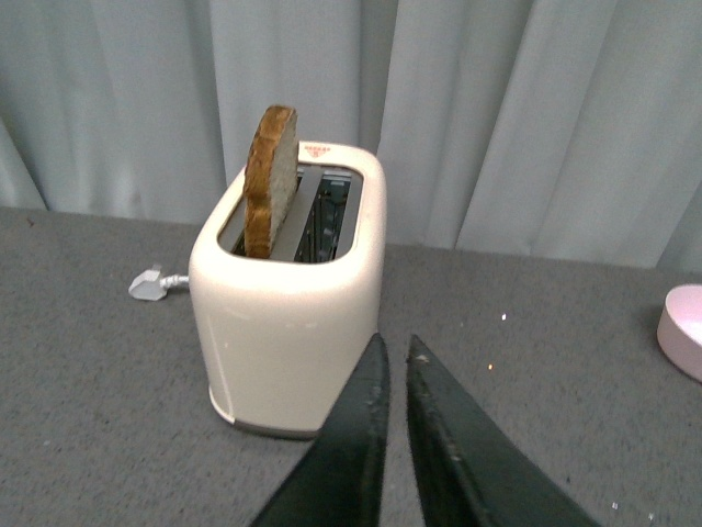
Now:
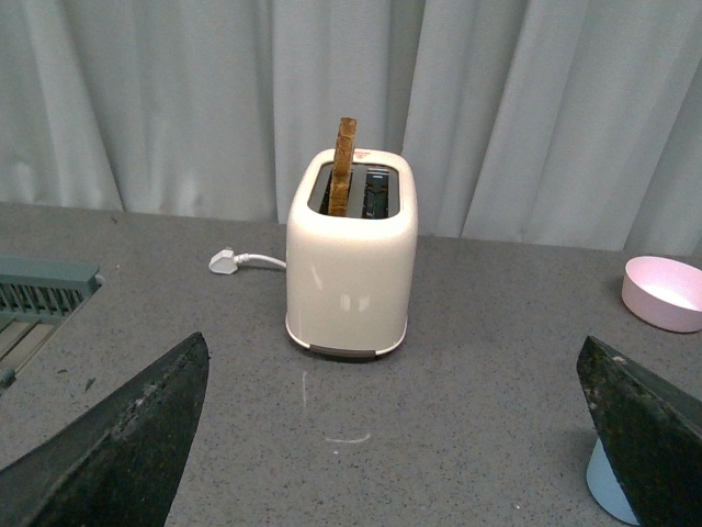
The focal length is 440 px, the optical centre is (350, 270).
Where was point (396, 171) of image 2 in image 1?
[361, 177]
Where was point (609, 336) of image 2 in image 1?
[639, 398]
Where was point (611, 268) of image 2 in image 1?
[643, 294]
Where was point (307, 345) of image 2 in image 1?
[232, 419]
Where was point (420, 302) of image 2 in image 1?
[396, 344]
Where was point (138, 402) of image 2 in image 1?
on the gripper
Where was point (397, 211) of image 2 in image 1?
[349, 247]
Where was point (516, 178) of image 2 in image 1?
[525, 179]
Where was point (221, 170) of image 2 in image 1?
[157, 163]
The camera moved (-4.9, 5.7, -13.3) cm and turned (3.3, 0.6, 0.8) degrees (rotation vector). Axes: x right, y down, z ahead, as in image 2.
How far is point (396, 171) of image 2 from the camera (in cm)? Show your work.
In image 1: (361, 177)
Lens distortion: small
With the camera's turn undone = (361, 177) rotated by (-3.3, -0.6, -0.8) degrees = (355, 203)
Parallax in x = 355 - 396 = -41 px
Pixels from centre = 355 - 350 = 5 px
Depth = (focal length * move right - pixels from centre * move ahead) / parallax = (440 * (-4.9) - 5 * (-13.3)) / (-41) = (-2156 - (-66.5)) / (-41) = -2089.5 / (-41) = 51.0 cm
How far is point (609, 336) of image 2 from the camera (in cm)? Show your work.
In image 1: (639, 398)
Lens distortion: small
With the camera's turn undone = (639, 398) rotated by (-3.3, -0.6, -0.8) degrees = (640, 421)
Parallax in y = 421 - 336 = 85 px
Pixels from centre = 421 - 270 = 151 px
Depth = (focal length * move down - pixels from centre * move ahead) / parallax = (440 * 5.7 - 151 * (-13.3)) / 85 = (2508 - (-2008.3)) / 85 = 4516.3 / 85 = 53.1 cm
